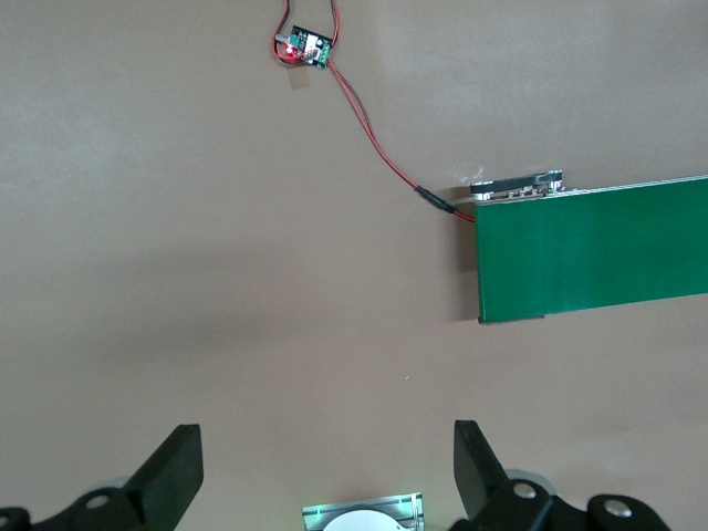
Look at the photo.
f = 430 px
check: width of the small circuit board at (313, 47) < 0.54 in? nope
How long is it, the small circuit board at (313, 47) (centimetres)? 5.2 cm
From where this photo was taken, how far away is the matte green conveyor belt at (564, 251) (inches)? 20.6 in
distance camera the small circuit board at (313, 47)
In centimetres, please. 50.7 cm
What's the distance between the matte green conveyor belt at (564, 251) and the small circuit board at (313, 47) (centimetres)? 39.1 cm
